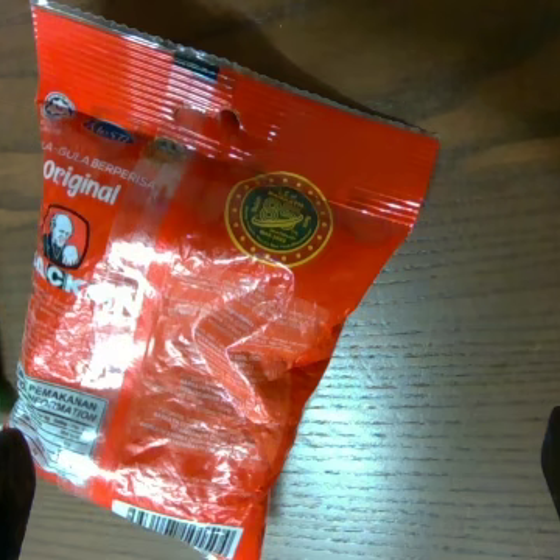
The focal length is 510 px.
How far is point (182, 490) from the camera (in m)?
0.159
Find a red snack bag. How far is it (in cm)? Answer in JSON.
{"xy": [237, 192], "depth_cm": 13.6}
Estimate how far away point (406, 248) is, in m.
0.152
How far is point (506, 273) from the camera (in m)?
0.147
